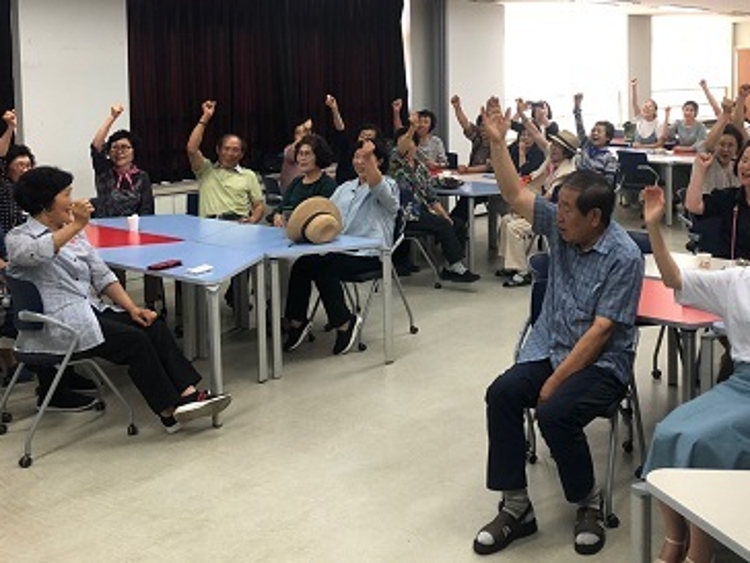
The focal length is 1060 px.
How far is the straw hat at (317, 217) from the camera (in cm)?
564.5
